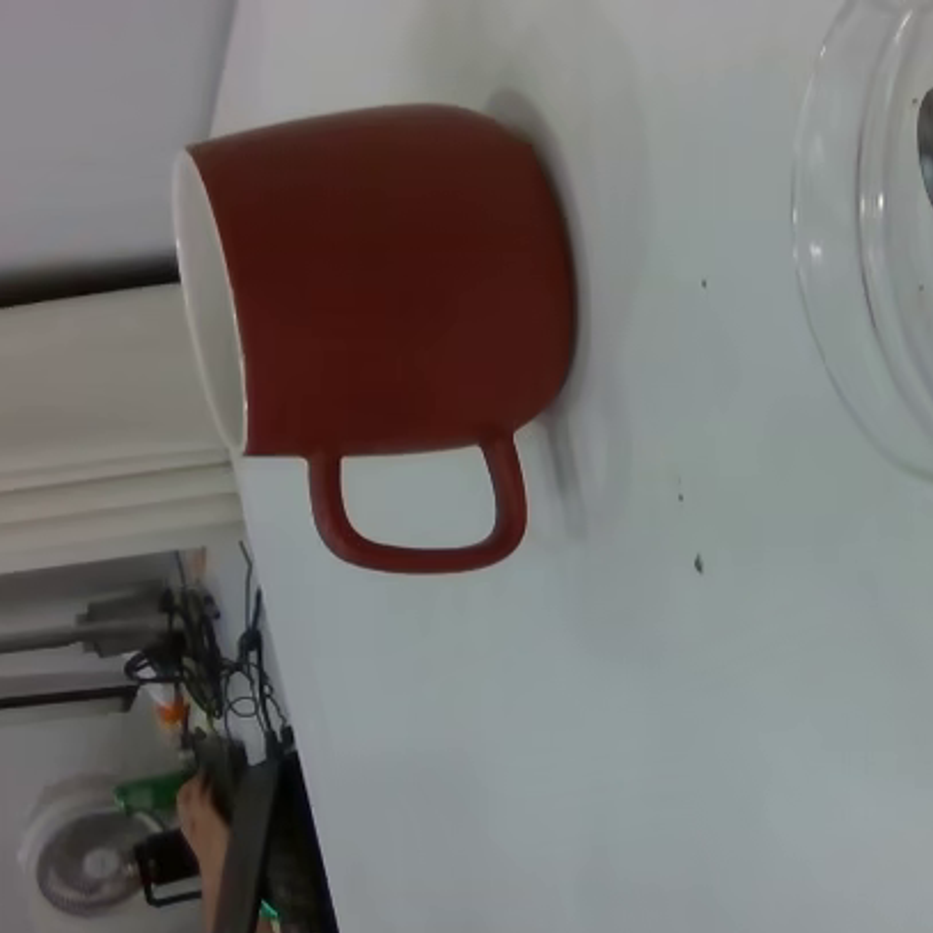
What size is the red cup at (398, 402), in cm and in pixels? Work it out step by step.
Physical span: about 12.1 cm
Opposite edges: (350, 112), (426, 571)
Span in pixels = sqrt((426 - 350)^2 + (571 - 112)^2) = 465 px
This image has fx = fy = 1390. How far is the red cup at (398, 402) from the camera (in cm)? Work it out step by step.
Distance = focal length * physical span / span in pixels = 1390 * 12.1 / 465 = 36.2 cm
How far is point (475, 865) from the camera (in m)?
0.580
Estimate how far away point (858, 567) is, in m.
0.270
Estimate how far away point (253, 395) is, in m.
0.336
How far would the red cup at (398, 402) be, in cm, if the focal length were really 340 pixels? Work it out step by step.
Distance = focal length * physical span / span in pixels = 340 * 12.1 / 465 = 8.8 cm
